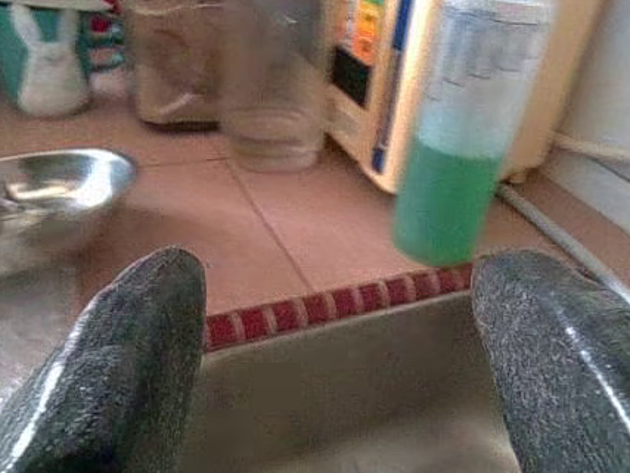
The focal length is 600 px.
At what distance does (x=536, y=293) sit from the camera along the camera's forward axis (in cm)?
8.1

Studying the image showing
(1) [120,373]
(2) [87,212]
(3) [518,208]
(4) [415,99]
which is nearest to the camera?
(1) [120,373]

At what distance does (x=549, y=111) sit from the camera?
0.465 m

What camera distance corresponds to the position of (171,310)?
79 millimetres

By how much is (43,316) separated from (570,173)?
422 mm

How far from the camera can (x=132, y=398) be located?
0.201ft

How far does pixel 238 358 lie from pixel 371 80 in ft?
0.708

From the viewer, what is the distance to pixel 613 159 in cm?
46.3

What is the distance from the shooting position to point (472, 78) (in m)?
0.328

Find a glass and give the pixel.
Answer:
(270,30)

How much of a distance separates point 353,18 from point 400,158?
110 millimetres

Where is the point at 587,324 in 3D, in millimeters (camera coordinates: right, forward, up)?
(32, 71, -11)

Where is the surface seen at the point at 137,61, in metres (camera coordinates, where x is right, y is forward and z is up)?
(-0.146, 0.485, 0.145)

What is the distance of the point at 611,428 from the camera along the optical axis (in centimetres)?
6.2

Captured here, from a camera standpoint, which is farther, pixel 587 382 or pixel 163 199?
pixel 163 199

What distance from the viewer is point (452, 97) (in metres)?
0.339

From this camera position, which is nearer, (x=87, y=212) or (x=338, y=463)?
(x=87, y=212)
